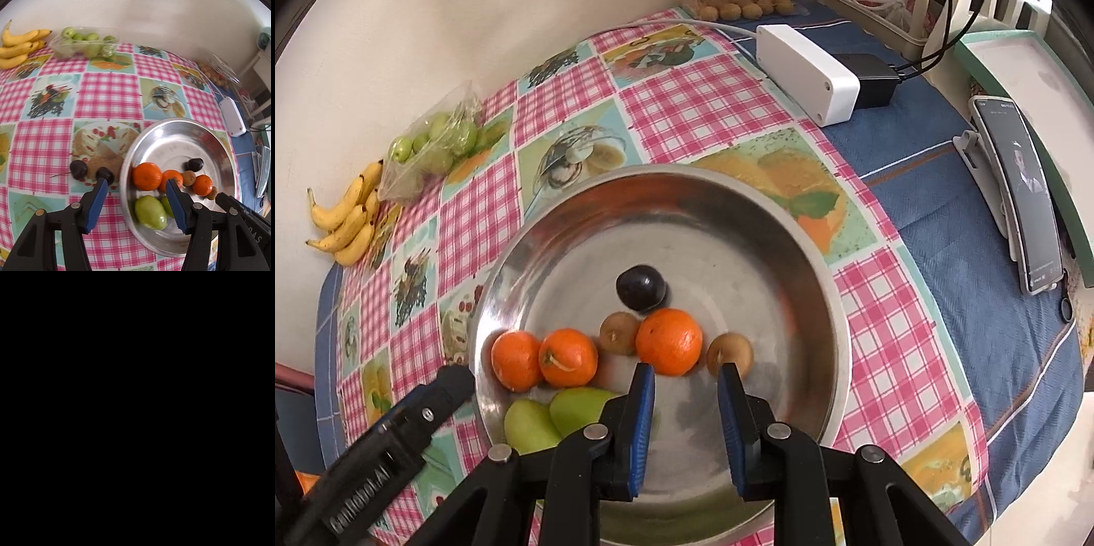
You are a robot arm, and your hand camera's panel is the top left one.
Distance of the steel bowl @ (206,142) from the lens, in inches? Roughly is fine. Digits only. 9
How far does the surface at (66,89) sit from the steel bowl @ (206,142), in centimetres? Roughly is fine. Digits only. 31
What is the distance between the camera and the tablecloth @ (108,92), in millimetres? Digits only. 243
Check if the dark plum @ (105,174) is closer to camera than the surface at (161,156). yes
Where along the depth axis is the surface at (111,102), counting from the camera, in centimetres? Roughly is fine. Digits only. 23
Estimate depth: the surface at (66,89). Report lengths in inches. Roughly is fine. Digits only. 9
